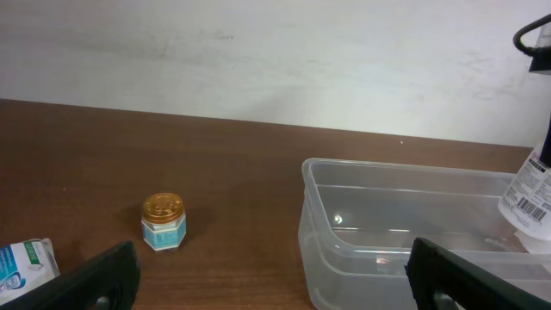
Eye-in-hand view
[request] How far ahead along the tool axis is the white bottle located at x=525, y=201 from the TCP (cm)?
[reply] Something like 18.8 cm.
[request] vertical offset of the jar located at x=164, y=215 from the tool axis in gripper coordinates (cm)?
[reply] In the gripper's frame, the vertical correction needed to align with the jar located at x=164, y=215 is 10.2 cm down.
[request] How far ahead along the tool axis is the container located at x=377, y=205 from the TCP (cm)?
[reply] Something like 21.7 cm.
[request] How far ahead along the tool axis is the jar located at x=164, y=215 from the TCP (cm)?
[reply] Something like 15.0 cm.
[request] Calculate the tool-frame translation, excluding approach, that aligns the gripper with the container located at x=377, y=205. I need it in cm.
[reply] Shift 12.7 cm to the right and 13.8 cm down.
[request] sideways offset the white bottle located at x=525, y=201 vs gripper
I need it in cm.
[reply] Probably 28.2 cm to the right.
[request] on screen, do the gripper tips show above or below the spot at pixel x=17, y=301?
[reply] In the photo, the gripper tips are above the spot at pixel x=17, y=301.
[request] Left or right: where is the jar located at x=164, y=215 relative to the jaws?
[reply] Left, judging by the image.
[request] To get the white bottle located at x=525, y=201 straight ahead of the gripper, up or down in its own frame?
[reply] Shift down.
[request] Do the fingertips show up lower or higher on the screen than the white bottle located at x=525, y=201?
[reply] The fingertips are lower in the image.
